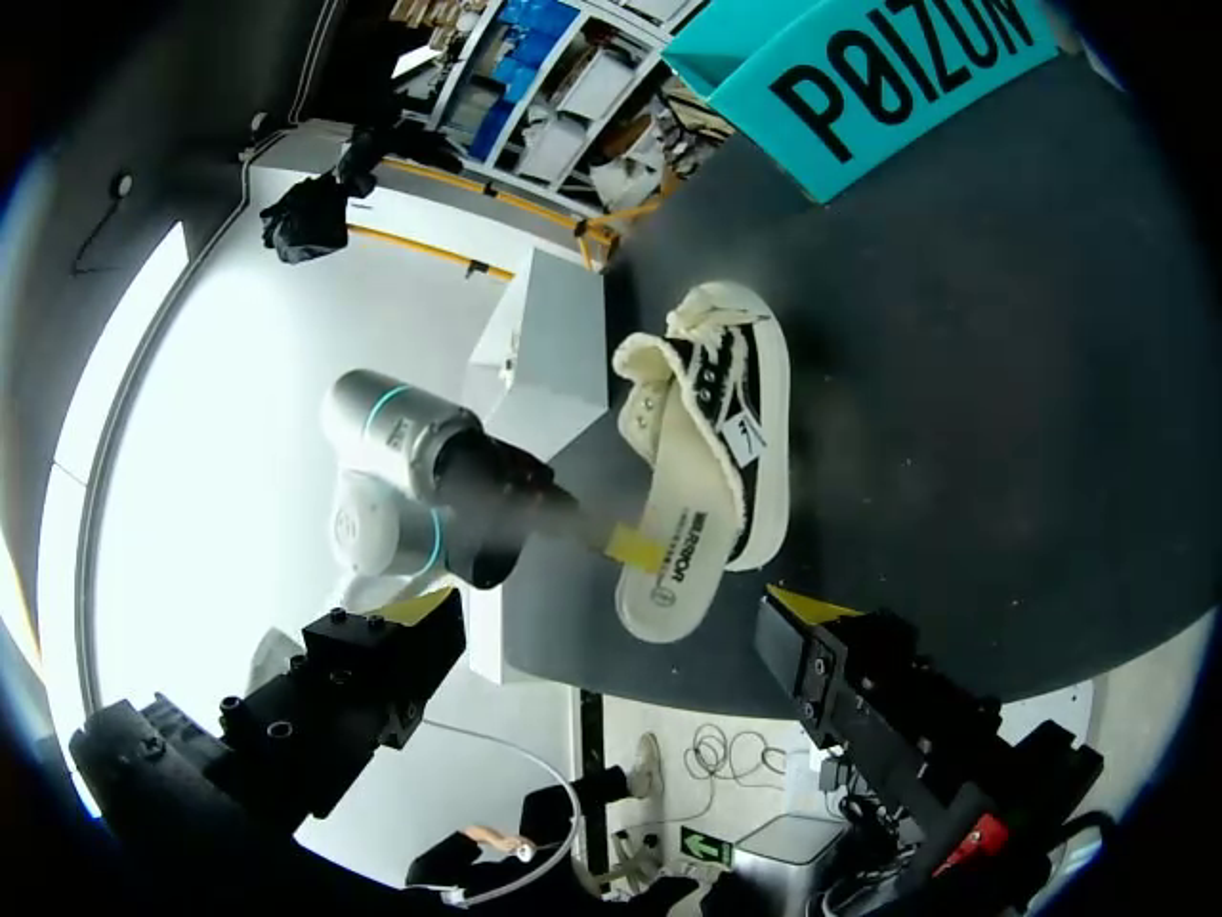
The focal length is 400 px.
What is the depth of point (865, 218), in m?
0.251
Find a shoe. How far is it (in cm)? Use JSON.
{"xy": [646, 784], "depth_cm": 121.2}
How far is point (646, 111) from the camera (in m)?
1.763
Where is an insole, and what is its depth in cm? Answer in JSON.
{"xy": [690, 511], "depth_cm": 27.1}
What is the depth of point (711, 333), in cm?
29.9
